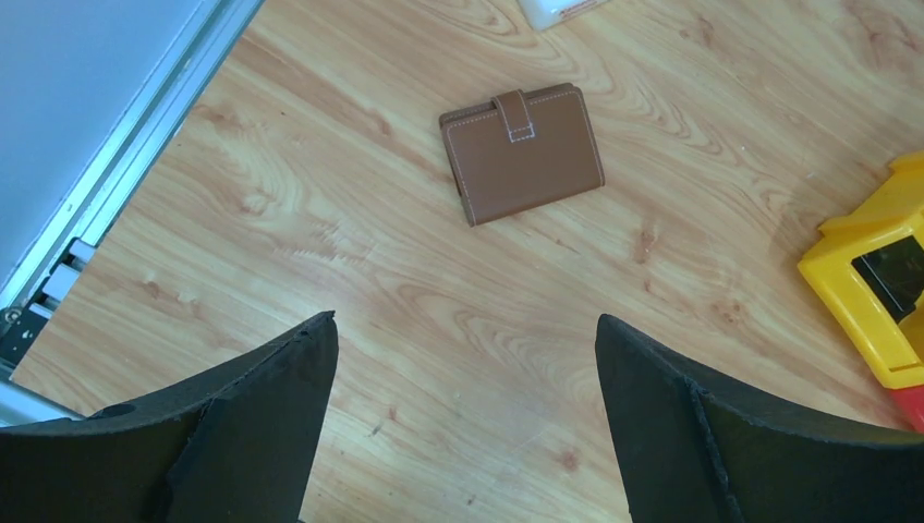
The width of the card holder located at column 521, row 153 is 10.5 cm.
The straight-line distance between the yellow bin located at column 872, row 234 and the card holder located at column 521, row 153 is 24.5 cm.
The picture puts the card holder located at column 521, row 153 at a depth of 32.6 cm.
